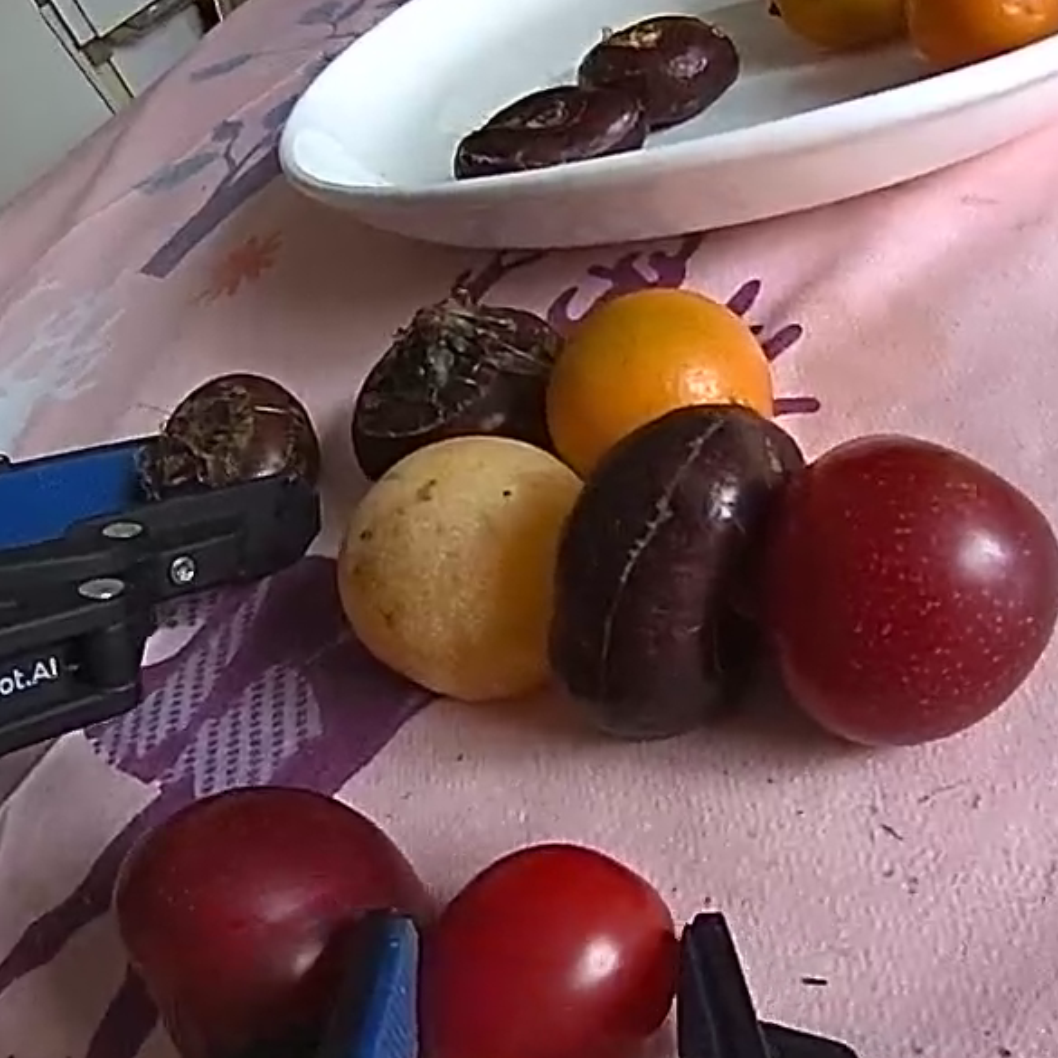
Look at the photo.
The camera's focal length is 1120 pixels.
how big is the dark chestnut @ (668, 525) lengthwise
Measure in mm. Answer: Around 44 mm
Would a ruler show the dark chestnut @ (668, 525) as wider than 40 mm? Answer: No
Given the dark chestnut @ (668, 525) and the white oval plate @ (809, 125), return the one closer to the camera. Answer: The dark chestnut
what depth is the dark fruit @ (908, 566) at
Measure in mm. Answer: Around 119 mm
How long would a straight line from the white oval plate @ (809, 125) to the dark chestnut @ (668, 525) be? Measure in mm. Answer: Around 93 mm
